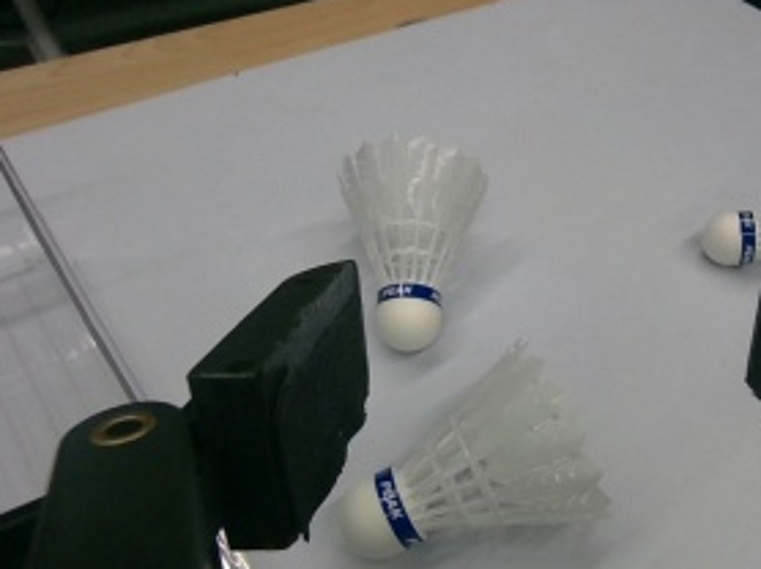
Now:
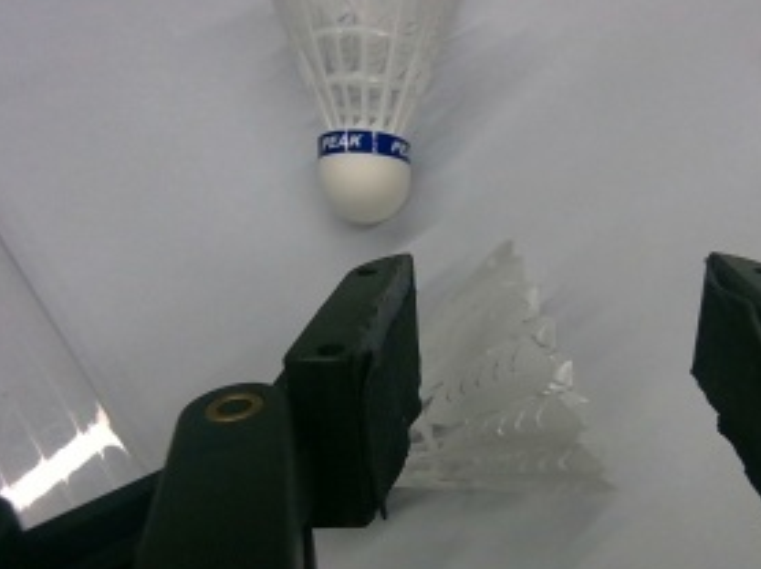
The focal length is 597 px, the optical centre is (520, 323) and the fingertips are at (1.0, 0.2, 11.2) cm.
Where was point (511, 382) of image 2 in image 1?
[527, 440]
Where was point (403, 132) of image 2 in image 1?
[439, 287]
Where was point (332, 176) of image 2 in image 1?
[387, 315]
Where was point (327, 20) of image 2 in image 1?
[393, 216]
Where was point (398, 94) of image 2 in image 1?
[436, 262]
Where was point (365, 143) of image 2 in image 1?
[414, 292]
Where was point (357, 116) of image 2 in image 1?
[408, 274]
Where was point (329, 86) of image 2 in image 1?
[391, 256]
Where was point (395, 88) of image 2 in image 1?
[434, 259]
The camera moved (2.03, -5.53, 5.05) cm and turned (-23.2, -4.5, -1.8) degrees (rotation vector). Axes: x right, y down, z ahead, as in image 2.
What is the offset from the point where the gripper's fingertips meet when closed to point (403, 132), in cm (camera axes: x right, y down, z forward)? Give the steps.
Match in image 1: (439, 287)
Lens distortion: small
With the camera's turn undone = (439, 287) rotated by (23.2, 4.5, 1.8) degrees = (486, 23)
Disparity in y = 23 - 132 = -109 px
Pixels from centre = 23 - 323 = -300 px
Depth = (focal length · move down - pixels from centre · move ahead) / disparity = (597 · (-5.53) - (-300) · 5.05) / (-109) = (-3301.41 - (-1515)) / (-109) = -1786.41 / (-109) = 16.4 cm
Right of the camera = (x - centre x) · depth / focal length = (403 - 520) · 16.4 / 597 = -3.2 cm
Down from the camera = (y - centre y) · depth / focal length = (132 - 323) · 16.4 / 597 = -5.2 cm
Offset = (right, down, depth) - fingertips = (-3.2, -5.2, 16.4) - (1.0, 0.2, 11.2) = (-4.2, -5.4, 5.2) cm
If I closed now, would that point be between the fingertips? no
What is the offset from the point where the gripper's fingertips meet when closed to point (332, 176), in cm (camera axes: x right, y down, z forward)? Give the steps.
Match in image 1: (387, 315)
Lens distortion: small
With the camera's turn undone = (387, 315) rotated by (23.2, 4.5, 1.8) degrees = (430, 56)
Disparity in y = 56 - 176 = -120 px
Pixels from centre = 56 - 323 = -267 px
Depth = (focal length · move down - pixels from centre · move ahead) / disparity = (597 · (-5.53) - (-267) · 5.05) / (-120) = (-3301.41 - (-1348.35)) / (-120) = -1953.06 / (-120) = 16.3 cm
Right of the camera = (x - centre x) · depth / focal length = (332 - 520) · 16.3 / 597 = -5.1 cm
Down from the camera = (y - centre y) · depth / focal length = (176 - 323) · 16.3 / 597 = -4.0 cm
Offset = (right, down, depth) - fingertips = (-5.1, -4.0, 16.3) - (1.0, 0.2, 11.2) = (-6.1, -4.2, 5.1) cm
If I closed now, would that point be between the fingertips? no
